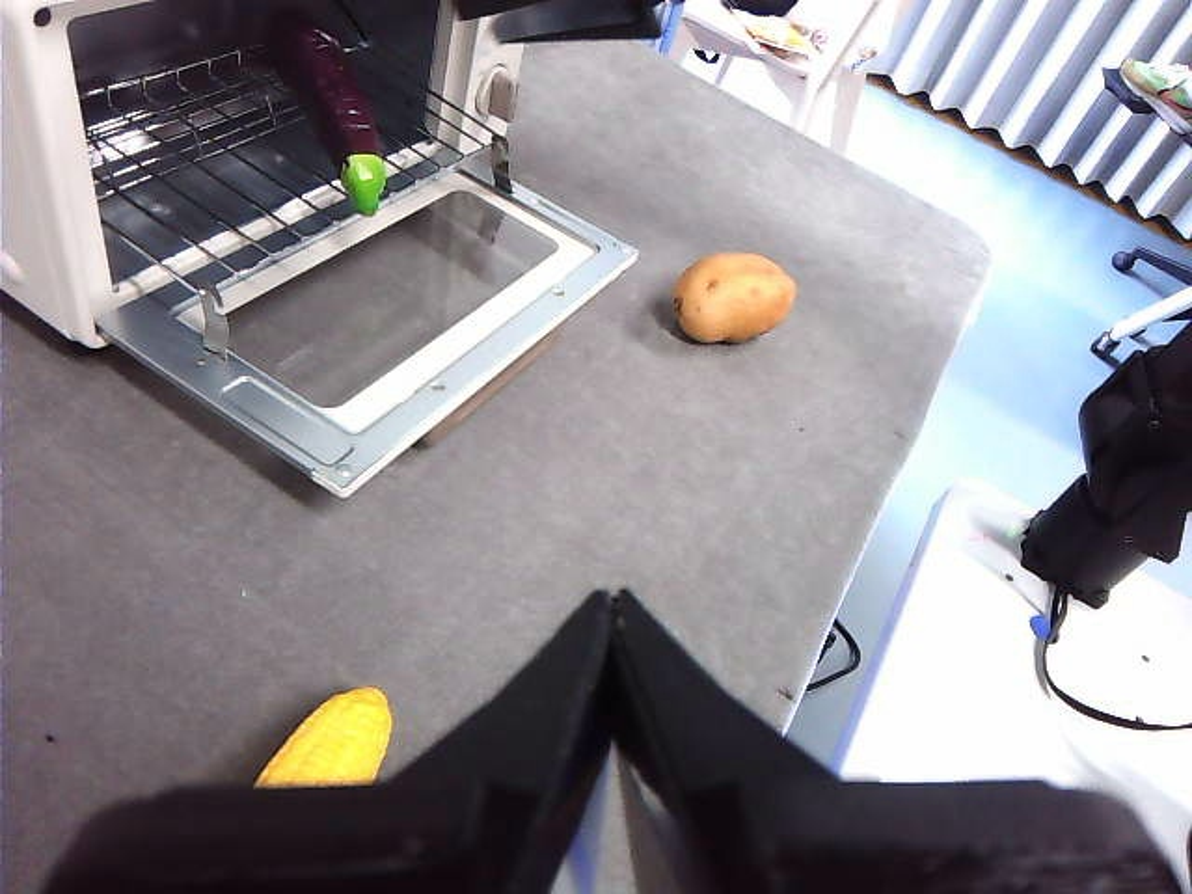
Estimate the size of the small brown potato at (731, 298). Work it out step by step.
Physical span ≈ 8.7 cm
Opposite edges: (675, 298), (794, 298)
Span in pixels = 794 − 675 = 119 px
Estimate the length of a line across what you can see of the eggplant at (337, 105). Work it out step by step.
Physical span ≈ 3.4 cm
Opposite edges: (311, 121), (361, 92)
Span in pixels = √((361 − 311)² + (121 − 92)²) = 58 px
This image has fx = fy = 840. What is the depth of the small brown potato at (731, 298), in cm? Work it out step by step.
Depth = focal length × physical span / span in pixels = 840 × 8.7 / 119 = 61.4 cm
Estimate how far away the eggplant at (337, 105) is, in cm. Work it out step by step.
Depth = focal length × physical span / span in pixels = 840 × 3.4 / 58 = 49.2 cm
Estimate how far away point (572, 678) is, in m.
0.10
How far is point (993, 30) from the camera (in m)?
2.88
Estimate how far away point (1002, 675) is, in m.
0.48
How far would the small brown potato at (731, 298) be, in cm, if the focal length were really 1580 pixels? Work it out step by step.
Depth = focal length × physical span / span in pixels = 1580 × 8.7 / 119 = 115.5 cm
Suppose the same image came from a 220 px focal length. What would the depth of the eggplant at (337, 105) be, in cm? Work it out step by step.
Depth = focal length × physical span / span in pixels = 220 × 3.4 / 58 = 12.9 cm
